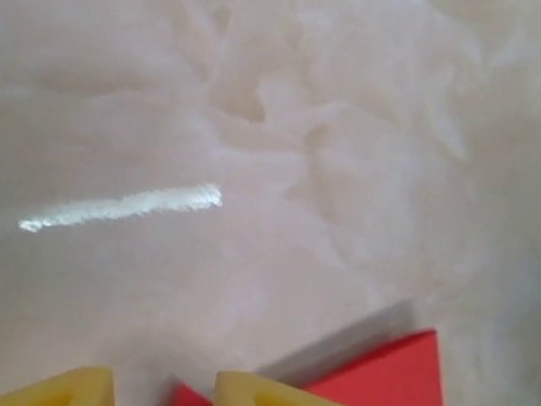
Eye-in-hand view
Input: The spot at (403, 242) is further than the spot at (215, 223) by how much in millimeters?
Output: 37 millimetres
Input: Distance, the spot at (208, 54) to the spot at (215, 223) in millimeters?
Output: 34 millimetres
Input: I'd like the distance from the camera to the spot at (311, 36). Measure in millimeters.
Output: 145 millimetres
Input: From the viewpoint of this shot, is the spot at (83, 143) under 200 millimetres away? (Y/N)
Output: Y
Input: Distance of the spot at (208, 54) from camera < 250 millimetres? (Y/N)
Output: Y
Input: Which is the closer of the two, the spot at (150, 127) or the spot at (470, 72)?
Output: The spot at (150, 127)
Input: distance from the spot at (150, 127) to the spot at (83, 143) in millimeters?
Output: 14 millimetres
